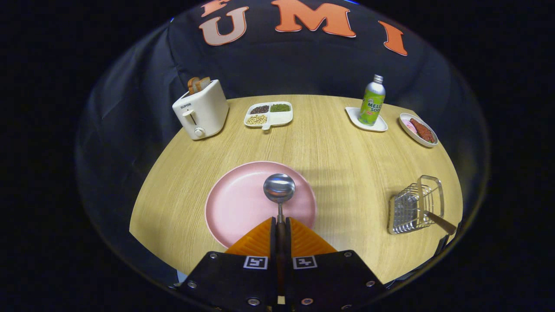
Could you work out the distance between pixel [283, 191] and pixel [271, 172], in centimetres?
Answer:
11.8 centimetres
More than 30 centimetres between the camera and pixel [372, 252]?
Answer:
no
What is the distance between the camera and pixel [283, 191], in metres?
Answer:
0.187 metres
